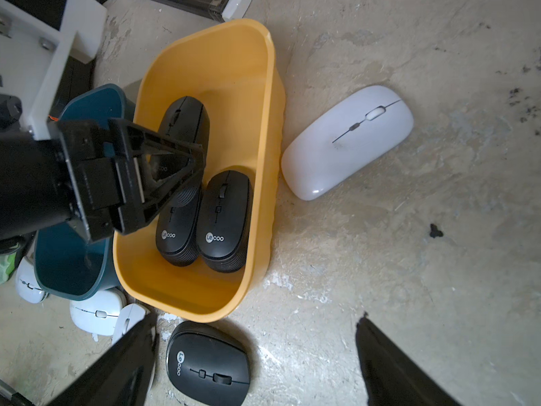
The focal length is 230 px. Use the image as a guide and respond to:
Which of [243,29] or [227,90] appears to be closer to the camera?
[243,29]

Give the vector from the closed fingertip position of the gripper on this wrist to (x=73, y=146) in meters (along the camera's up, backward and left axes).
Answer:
(0.078, -0.016, 0.096)

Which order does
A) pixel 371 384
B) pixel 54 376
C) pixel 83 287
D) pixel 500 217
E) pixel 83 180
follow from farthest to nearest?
pixel 54 376 → pixel 83 287 → pixel 500 217 → pixel 83 180 → pixel 371 384

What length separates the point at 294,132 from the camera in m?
0.24

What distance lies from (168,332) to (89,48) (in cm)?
27.0

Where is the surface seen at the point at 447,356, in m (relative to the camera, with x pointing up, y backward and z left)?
(-0.101, -0.173, -0.123)

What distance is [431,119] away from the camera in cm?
19.7

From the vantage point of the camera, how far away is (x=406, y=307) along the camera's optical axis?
0.606 feet

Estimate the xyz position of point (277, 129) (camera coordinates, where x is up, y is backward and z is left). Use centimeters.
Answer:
(6.3, -21.1, -0.6)

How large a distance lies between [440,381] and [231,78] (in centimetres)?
31.9

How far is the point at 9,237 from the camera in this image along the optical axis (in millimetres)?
112

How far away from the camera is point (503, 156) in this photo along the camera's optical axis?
6.99 inches

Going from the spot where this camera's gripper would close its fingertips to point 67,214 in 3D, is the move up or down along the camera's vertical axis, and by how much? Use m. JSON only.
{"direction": "up", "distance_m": 0.044}

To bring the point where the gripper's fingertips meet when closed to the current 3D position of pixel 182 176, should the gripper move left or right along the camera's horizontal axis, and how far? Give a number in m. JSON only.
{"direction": "left", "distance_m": 0.064}

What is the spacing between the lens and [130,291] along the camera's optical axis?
20.6 cm

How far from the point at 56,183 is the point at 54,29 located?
8.2 centimetres

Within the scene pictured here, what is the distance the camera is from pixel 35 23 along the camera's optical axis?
112mm

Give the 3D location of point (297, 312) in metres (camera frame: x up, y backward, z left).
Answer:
(-0.094, -0.213, -0.024)

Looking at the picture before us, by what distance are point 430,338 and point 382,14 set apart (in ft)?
0.85

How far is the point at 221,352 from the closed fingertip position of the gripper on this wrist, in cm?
14.8

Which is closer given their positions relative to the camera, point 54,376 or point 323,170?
point 323,170

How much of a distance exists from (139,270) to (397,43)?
1.060 feet

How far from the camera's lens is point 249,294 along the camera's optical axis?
233 millimetres

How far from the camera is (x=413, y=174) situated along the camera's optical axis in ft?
0.64

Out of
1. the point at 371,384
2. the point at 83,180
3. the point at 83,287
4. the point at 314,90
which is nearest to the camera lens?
the point at 371,384

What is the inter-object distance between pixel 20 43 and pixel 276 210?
21.0 cm

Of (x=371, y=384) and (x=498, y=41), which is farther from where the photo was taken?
(x=498, y=41)
